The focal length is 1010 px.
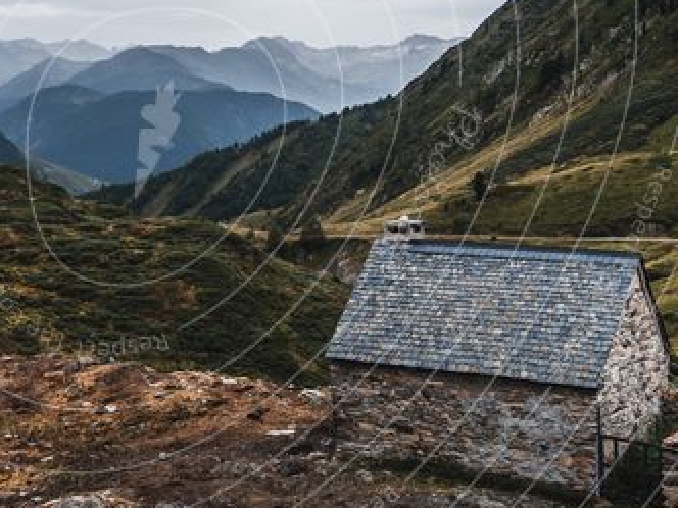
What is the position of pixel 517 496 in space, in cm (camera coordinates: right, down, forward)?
(401, 562, 2504)

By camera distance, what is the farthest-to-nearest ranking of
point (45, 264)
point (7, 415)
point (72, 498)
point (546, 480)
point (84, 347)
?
point (45, 264) > point (84, 347) > point (7, 415) > point (546, 480) > point (72, 498)

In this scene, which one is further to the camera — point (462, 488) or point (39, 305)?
point (39, 305)

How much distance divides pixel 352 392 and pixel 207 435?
4690 millimetres

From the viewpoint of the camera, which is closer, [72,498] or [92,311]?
[72,498]

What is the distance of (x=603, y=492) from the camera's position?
25884mm

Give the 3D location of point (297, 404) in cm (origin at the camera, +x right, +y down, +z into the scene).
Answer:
(-141, 482, 3299)

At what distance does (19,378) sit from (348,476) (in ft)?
48.2

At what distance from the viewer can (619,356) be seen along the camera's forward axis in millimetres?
27749

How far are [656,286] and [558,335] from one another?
46667 millimetres

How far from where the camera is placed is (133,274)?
6743 centimetres

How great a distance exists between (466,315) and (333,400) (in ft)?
13.9

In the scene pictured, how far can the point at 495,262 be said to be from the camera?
29671mm

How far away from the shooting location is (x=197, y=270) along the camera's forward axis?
6881cm

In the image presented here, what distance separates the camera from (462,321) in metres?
28.2

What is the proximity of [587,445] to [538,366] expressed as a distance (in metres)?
2.12

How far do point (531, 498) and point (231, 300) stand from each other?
136 ft

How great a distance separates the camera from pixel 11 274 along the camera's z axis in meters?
64.5

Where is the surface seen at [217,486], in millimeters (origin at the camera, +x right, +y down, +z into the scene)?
(-2944, 5584, 24509)

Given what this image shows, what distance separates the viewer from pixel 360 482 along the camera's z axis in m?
25.7

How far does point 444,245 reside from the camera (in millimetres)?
30909

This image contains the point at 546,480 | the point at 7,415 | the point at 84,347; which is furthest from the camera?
the point at 84,347

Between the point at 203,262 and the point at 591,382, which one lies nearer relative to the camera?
the point at 591,382
